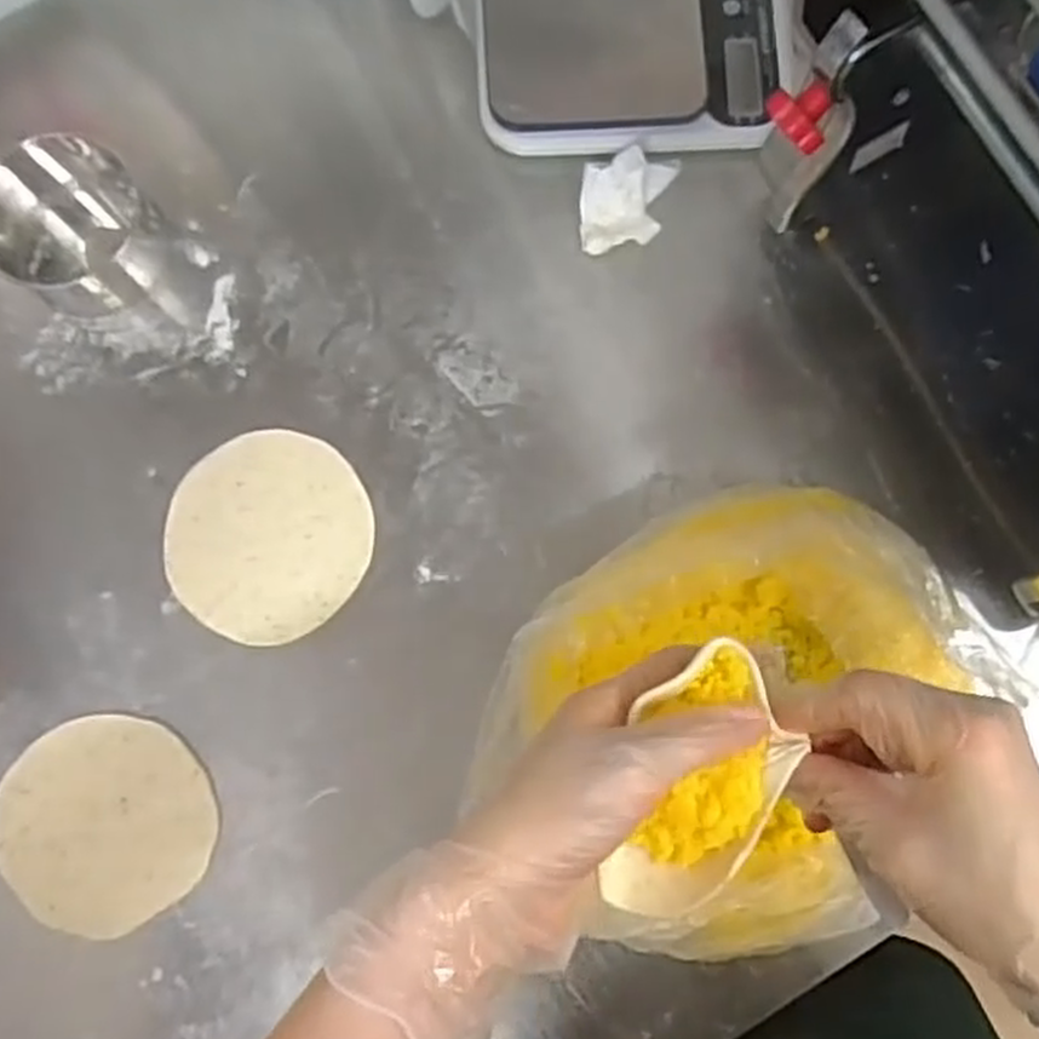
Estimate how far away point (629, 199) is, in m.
0.594
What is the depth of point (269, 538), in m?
0.576
